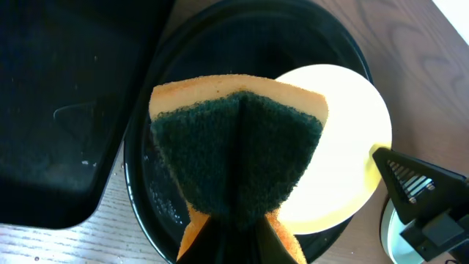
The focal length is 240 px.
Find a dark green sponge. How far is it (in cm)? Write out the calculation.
Position in the image: (237, 141)
Edge pixels: (153, 121), (298, 180)
Span in the image = √((298 − 153)² + (180 − 121)²) = 157 px
True span ≈ 4.4 cm
Depth = focal length × true span / span in the image = 240 × 4.4 / 157 = 6.7 cm
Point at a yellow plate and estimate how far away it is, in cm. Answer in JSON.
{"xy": [334, 189], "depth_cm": 29.0}
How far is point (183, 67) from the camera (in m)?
0.243
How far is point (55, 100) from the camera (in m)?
0.203
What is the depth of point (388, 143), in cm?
27.0
